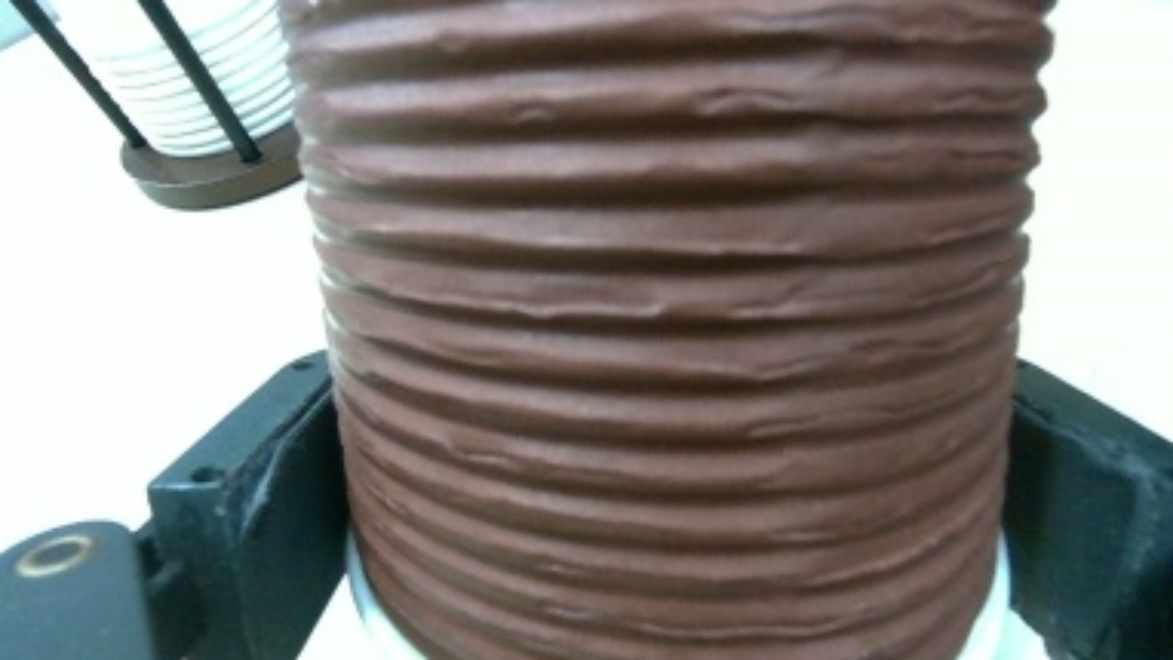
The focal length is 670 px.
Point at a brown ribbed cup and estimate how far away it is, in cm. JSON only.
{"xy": [667, 164], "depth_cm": 4.4}
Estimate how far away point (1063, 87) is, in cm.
20.1
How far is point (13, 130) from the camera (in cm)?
33.1
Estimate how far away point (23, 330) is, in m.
0.220
